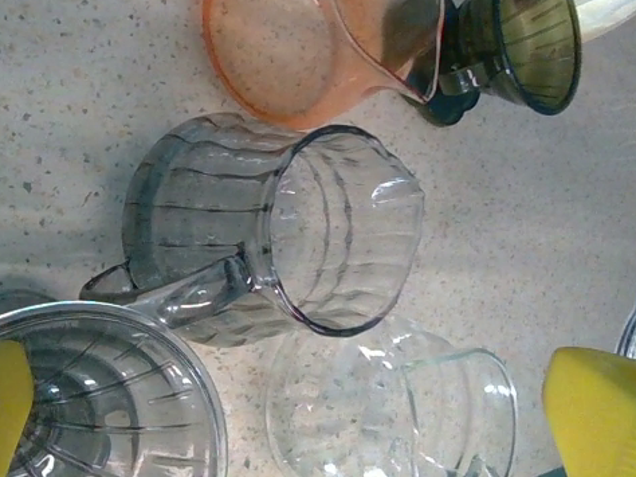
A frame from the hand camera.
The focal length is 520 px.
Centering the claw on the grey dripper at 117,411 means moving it 6 centimetres left and 8 centimetres down.
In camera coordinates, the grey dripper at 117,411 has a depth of 18 centimetres.
